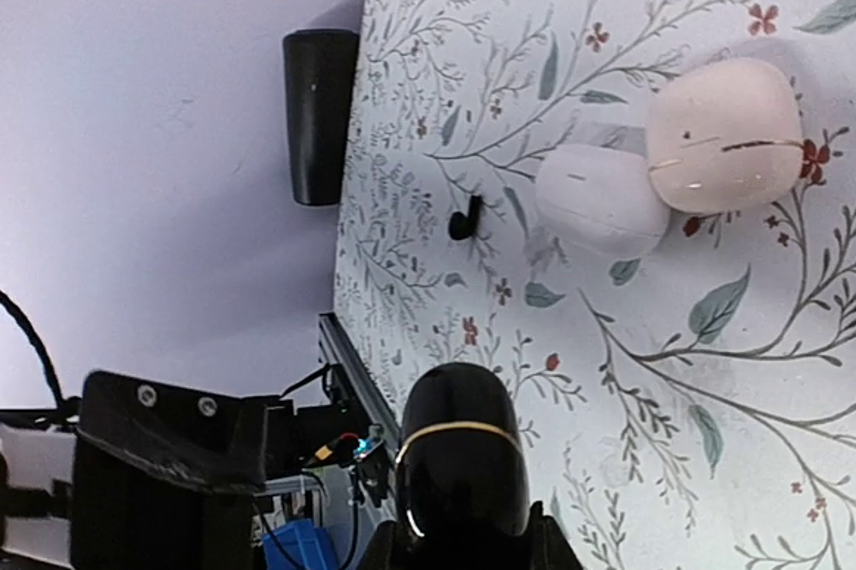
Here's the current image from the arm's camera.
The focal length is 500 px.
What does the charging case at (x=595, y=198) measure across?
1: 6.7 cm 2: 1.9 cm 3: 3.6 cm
3: 3.6 cm
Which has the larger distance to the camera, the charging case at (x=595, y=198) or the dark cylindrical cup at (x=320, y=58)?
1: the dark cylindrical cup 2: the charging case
1: the dark cylindrical cup
